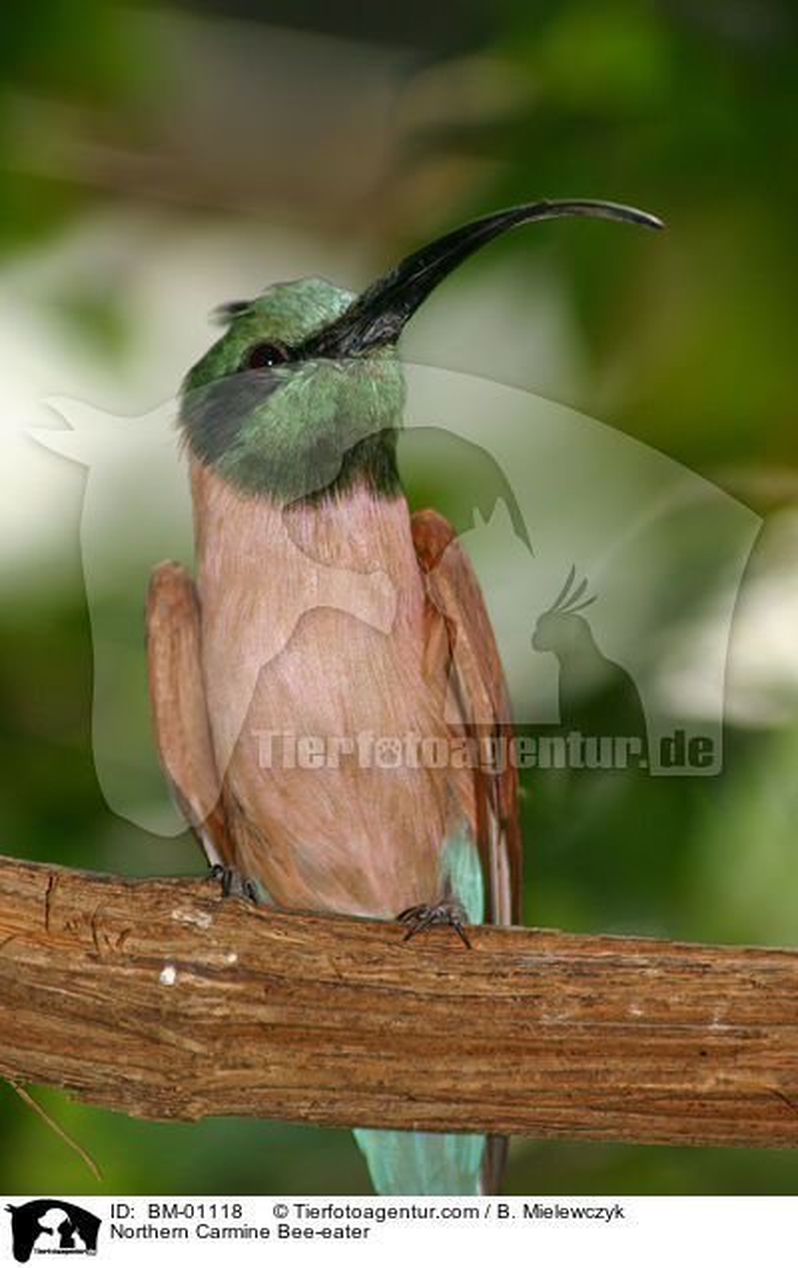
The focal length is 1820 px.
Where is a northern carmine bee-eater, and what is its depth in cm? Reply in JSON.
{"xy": [340, 638], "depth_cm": 24.0}
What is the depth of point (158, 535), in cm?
25.6
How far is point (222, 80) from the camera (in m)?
0.28
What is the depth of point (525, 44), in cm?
27.8
